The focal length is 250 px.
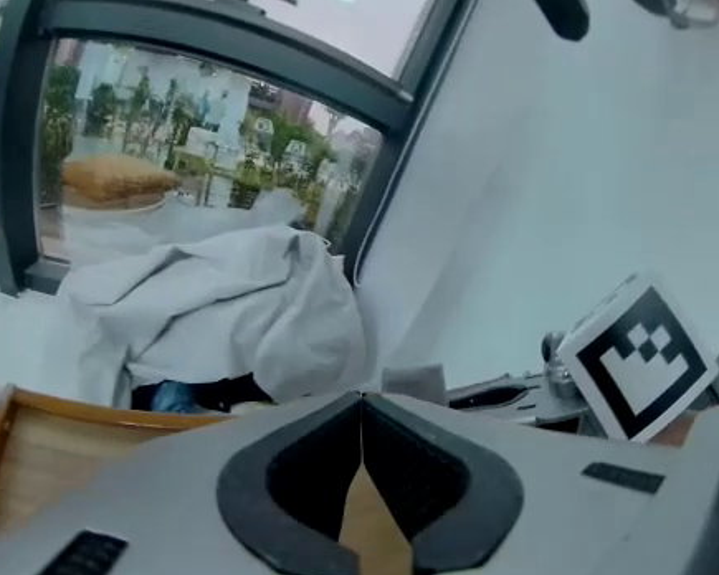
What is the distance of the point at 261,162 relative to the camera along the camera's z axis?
59.7 centimetres

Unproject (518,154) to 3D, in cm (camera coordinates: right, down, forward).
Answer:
(27.6, -22.7, 35.7)

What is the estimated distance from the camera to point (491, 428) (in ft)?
0.227

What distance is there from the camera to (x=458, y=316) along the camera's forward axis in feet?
1.806

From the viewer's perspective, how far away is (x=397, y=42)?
1.370 ft

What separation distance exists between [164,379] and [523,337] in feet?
2.146

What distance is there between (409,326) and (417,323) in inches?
0.70

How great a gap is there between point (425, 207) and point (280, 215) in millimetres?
450

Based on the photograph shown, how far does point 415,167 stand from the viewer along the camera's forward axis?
507 millimetres

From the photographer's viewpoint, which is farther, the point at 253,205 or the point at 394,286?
the point at 253,205

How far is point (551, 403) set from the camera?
11.0cm

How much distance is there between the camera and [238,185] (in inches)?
24.41

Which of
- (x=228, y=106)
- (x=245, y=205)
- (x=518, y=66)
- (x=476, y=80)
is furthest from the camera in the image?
(x=245, y=205)

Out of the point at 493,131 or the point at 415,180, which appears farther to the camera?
the point at 415,180

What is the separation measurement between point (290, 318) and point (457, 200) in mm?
348

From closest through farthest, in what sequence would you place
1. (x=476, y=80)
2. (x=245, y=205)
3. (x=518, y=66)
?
1. (x=518, y=66)
2. (x=476, y=80)
3. (x=245, y=205)

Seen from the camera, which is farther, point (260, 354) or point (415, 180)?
point (415, 180)

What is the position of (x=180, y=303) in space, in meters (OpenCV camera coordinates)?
(-0.304, 0.030, 0.373)

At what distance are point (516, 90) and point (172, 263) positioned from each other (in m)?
0.734

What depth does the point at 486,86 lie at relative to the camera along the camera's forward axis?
0.353 metres

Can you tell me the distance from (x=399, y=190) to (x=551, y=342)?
19.00 inches

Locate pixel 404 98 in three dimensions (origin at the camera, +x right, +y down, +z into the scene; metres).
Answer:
(0.102, -0.425, 0.471)

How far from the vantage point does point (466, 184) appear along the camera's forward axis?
39.7cm
